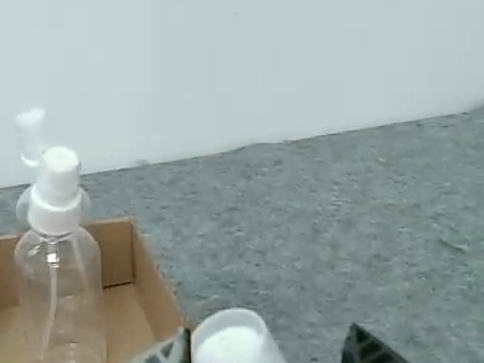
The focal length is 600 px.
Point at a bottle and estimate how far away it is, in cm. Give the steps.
Position in the image: (59, 255)
Endpoints: (19, 275), (100, 266)
Size in the image = √((100 - 19)² + (275 - 266)²) = 81 px
True size ≈ 4.0 cm
Distance = focal length × true size / size in the image = 600 × 4.0 / 81 = 29.6 cm
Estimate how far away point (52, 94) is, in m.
0.49
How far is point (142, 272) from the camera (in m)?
0.39
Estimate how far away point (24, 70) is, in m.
0.47
